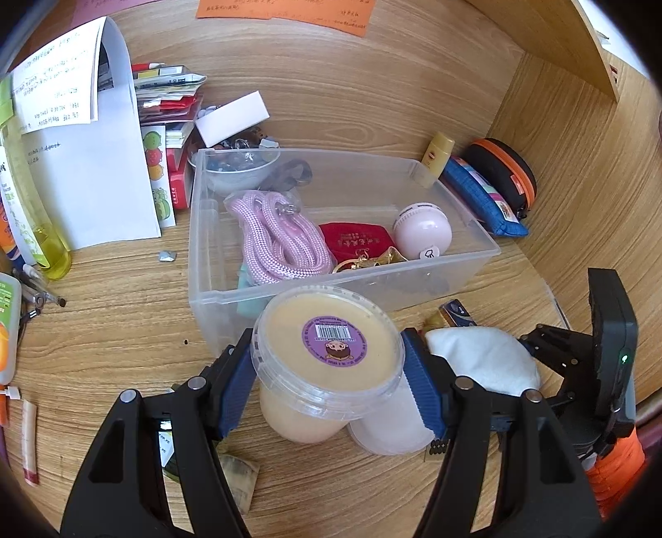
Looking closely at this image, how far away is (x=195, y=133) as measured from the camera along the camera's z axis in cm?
21.3

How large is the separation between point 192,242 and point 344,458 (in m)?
0.165

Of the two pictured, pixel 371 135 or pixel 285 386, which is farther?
pixel 371 135

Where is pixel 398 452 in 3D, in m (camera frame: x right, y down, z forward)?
(0.041, 0.111, 0.119)

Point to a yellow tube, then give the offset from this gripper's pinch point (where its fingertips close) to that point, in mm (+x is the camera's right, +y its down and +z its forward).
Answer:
[436,159], offset (173, -213, 235)

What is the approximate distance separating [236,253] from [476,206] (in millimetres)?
341

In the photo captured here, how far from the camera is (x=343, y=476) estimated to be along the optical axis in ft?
0.413

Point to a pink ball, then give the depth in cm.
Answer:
(421, 230), 23.3 cm

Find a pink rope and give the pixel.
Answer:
(277,236)

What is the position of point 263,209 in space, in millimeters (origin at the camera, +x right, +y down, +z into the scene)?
(-61, -53, 220)

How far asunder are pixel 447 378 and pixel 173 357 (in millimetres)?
174

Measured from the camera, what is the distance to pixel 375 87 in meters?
0.292

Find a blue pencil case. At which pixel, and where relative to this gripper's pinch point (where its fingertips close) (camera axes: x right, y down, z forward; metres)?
[484,198], offset (0.234, -0.140, 0.196)

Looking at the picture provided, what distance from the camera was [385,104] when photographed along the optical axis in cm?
31.7

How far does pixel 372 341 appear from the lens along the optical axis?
0.359 feet

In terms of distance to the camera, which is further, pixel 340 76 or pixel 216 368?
pixel 340 76

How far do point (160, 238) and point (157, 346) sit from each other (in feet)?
0.382

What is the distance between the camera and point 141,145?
0.143 meters

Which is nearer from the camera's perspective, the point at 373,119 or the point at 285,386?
the point at 285,386

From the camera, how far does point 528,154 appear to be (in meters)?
0.321

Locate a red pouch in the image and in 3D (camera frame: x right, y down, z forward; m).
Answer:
(355, 240), at (0.025, -0.028, 0.254)

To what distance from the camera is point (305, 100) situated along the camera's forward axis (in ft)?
0.924

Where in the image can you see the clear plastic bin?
(343,285)
